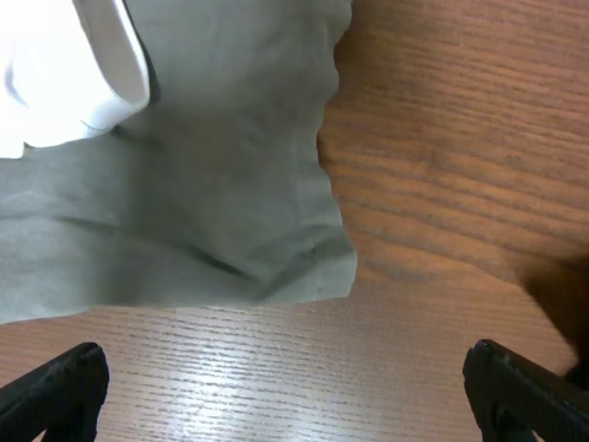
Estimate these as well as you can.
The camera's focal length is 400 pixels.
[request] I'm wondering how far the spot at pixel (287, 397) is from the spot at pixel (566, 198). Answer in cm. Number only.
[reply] 20.4
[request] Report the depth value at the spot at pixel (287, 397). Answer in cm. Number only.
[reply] 23.1
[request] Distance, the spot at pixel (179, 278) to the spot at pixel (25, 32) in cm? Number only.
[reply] 8.8
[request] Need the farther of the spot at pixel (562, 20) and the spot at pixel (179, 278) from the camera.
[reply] spot at pixel (562, 20)
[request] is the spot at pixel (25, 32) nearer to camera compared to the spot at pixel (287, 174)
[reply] Yes
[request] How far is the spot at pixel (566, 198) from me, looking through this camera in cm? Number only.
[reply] 24.0
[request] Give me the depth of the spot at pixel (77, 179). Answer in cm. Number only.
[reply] 13.5
